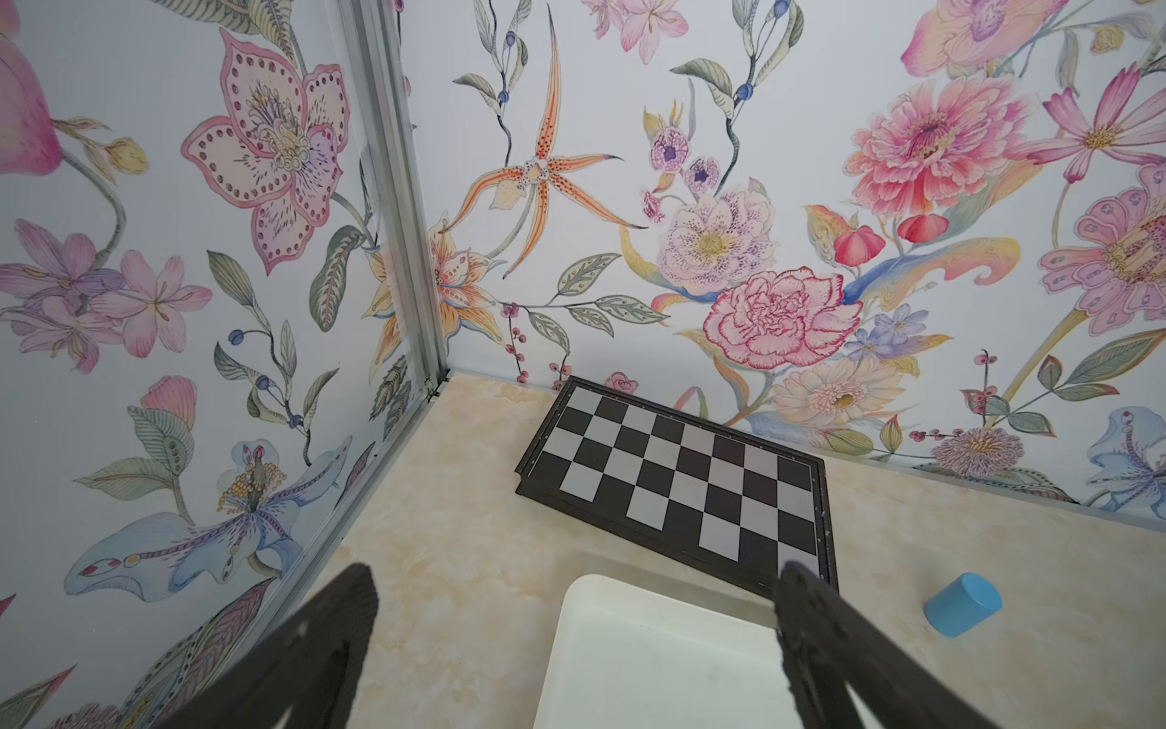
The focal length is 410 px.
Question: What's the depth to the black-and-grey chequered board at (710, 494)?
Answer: 424 millimeters

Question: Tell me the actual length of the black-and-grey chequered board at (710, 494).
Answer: 312 millimeters

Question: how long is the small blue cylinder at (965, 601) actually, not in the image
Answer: 61 millimeters

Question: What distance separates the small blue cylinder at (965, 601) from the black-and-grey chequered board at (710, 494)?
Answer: 218 millimeters

